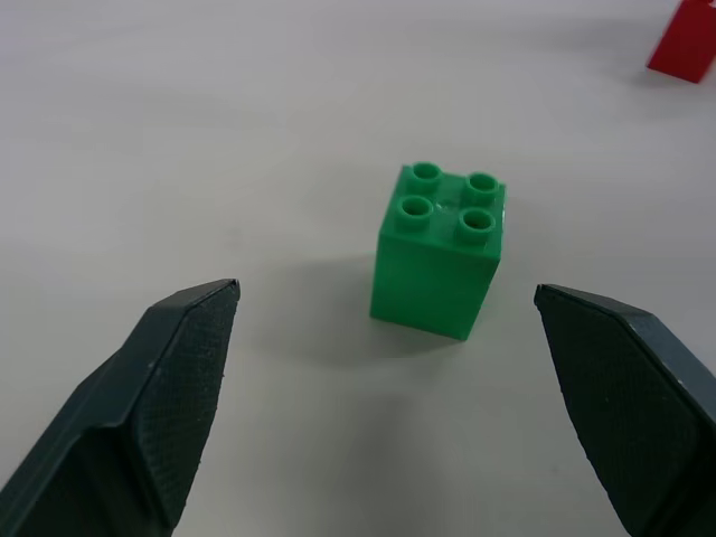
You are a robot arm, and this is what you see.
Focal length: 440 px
[INFO] the green cube at 439,253 actual length: 4.7 cm
[INFO] grip width for the green cube at 439,253: 3.0 cm
[INFO] the red cube at 684,49 camera distance: 24.1 cm
